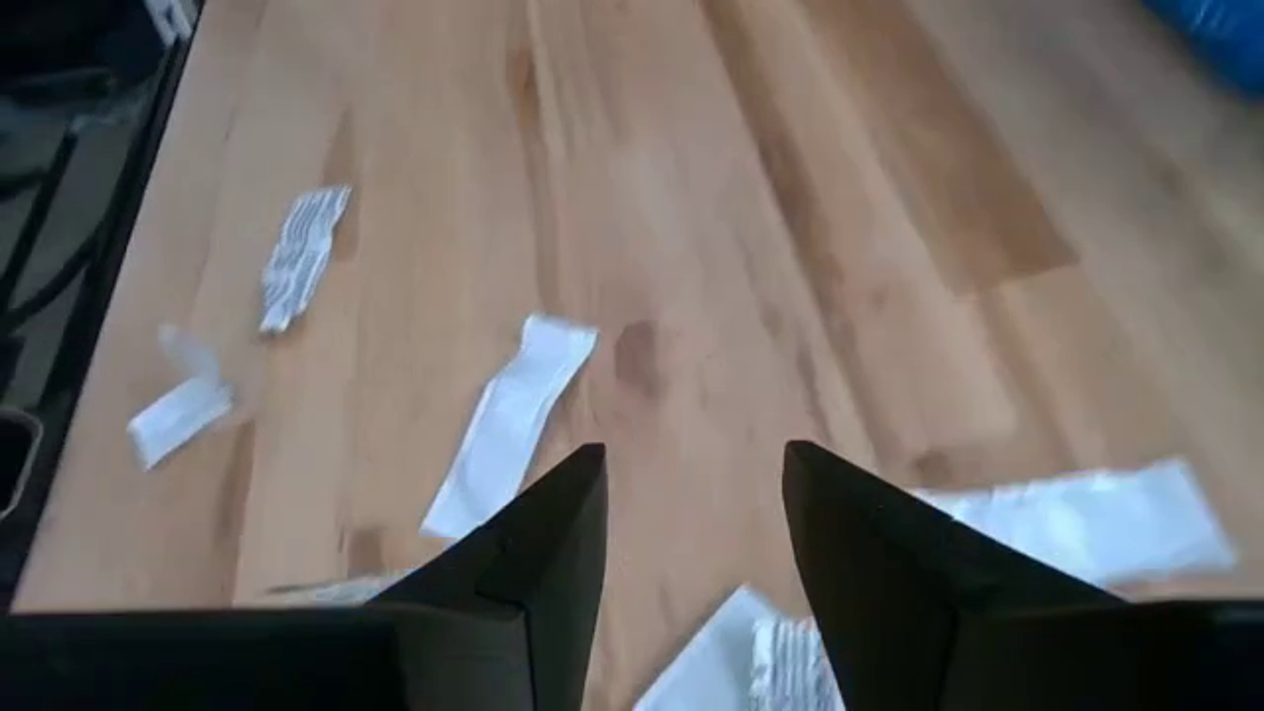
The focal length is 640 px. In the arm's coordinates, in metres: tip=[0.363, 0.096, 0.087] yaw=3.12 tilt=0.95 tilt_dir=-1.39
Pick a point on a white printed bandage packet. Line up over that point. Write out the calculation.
White printed bandage packet: at (524, 388)
Going straight down, the gripper lands at: (766, 585)
Offset right in the picture ≈ -0.081 m
Offset up in the picture ≈ 0.072 m
Picture right, in the arm's axes = (cos(yaw), sin(yaw)) = (cos(3.12), sin(3.12)) = (-1.000, 0.022)
Picture up, in the arm's axes = (-sin(yaw), cos(yaw)) = (-0.022, -1.000)
Move = offset right * picture right + offset up * picture up = -0.081 * (-1.000, 0.022) + 0.072 * (-0.022, -1.000) = (0.079, -0.074) m
New position = tip + move = (0.363, 0.096) + (0.079, -0.074) = (0.442, 0.022) m
Distance to move = sqrt(0.079^2 + (-0.074)^2) = 0.108 m
Lined up before moving (within 0.02 m)? 0.108 >= 0.02, so no
